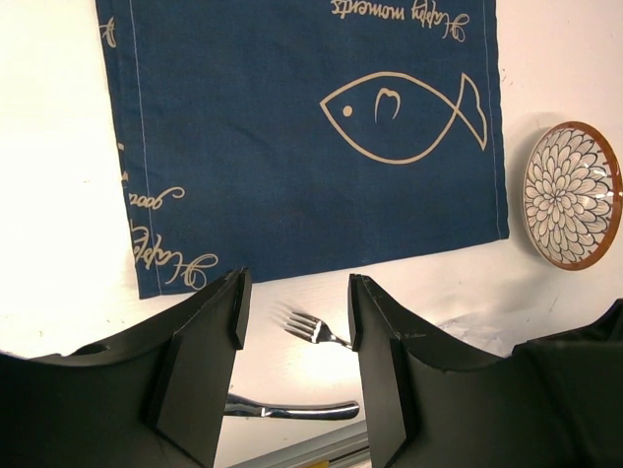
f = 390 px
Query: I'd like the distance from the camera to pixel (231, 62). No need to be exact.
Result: 15 inches.
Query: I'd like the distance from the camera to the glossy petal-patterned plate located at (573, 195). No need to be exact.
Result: 22 inches.
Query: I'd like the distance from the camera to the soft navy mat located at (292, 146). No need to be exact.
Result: 16 inches.
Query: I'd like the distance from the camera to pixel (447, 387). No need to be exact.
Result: 2 inches.
